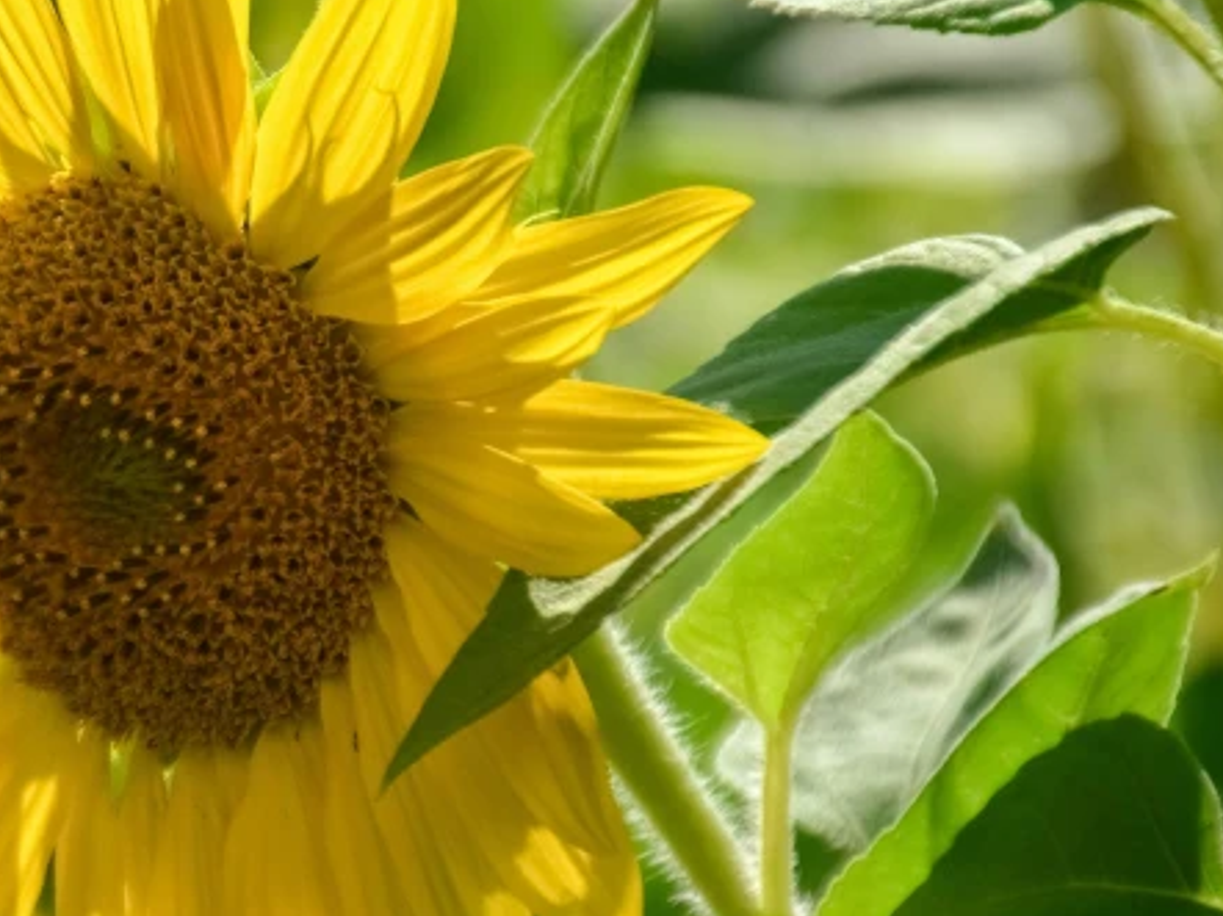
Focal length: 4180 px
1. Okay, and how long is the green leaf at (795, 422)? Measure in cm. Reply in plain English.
10.8 cm.
